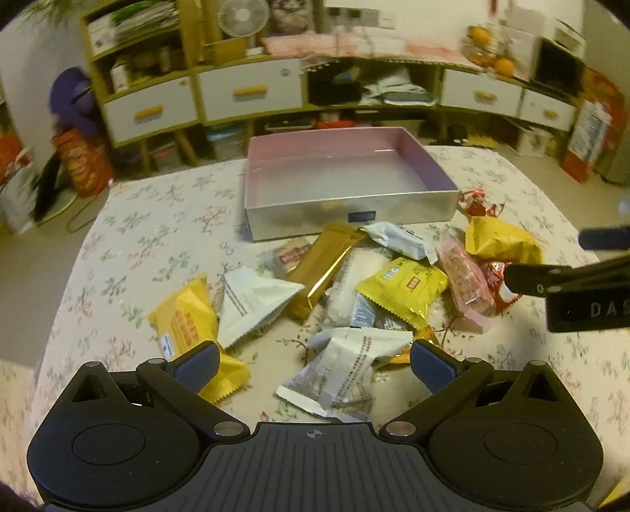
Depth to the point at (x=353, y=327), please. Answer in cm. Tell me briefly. The depth of the point at (x=353, y=327) is 21.3 centimeters.
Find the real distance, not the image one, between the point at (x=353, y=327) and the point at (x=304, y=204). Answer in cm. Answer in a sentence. The actual distance between the point at (x=353, y=327) and the point at (x=304, y=204) is close to 14.6 centimeters.
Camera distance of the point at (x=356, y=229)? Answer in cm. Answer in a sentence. The distance from the camera to the point at (x=356, y=229) is 28.8 centimeters.
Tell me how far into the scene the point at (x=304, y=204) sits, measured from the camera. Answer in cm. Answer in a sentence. From where the picture was taken, the point at (x=304, y=204) is about 30.0 centimeters away.
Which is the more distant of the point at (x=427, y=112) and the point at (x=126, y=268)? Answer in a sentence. Between the point at (x=427, y=112) and the point at (x=126, y=268), the more distant from the lens is the point at (x=427, y=112).
